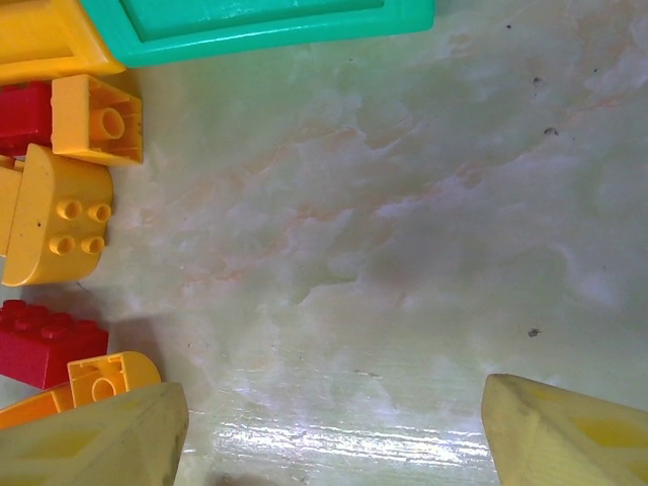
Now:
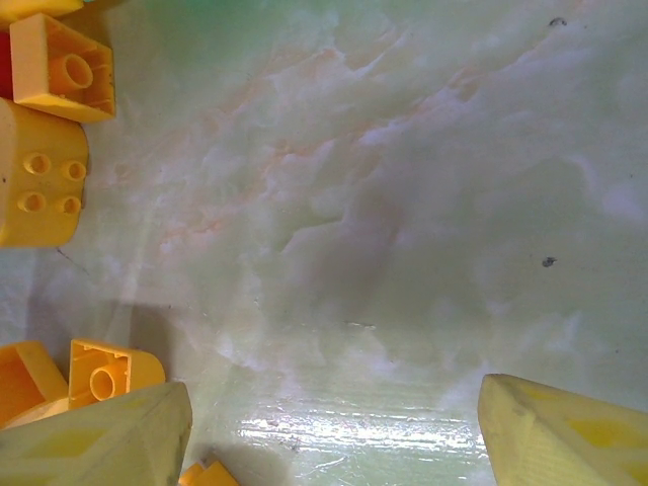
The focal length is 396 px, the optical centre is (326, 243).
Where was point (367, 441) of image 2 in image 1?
[371, 477]
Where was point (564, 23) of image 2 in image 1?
[556, 133]
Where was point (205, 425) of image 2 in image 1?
[218, 456]
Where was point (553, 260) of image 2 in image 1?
[537, 332]
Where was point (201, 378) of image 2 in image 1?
[217, 412]
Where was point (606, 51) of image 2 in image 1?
[589, 161]
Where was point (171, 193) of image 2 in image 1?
[195, 241]
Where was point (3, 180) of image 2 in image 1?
[38, 225]
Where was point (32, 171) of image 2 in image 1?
[66, 217]
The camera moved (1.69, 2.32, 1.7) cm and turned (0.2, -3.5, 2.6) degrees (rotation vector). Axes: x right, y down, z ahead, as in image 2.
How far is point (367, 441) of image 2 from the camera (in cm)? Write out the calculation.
Same point in image 1: (371, 477)
Lens distortion: small
Corrected for the turn = (371, 477) rotated by (-0.2, 3.5, -2.6) degrees = (407, 478)
Shift in x = 407 - 367 = 40 px
Pixels from centre = 407 - 326 = 81 px
Depth = (focal length · move right - pixels from centre · move ahead) / shift = (396 · 1.69 - 81 · 1.7) / 40 = (669.24 - 137.7) / 40 = 531.54 / 40 = 13.3 cm
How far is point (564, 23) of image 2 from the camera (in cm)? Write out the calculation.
Same point in image 1: (556, 133)
Lens distortion: small
Corrected for the turn = (556, 133) rotated by (-0.2, 3.5, -2.6) degrees = (584, 119)
Shift in y = 119 - 23 = 96 px
Pixels from centre = 119 - 243 = -124 px
Depth = (focal length · move down - pixels from centre · move ahead) / shift = (396 · 2.32 - (-124) · 1.7) / 96 = (918.72 - (-210.8)) / 96 = 1129.52 / 96 = 11.8 cm
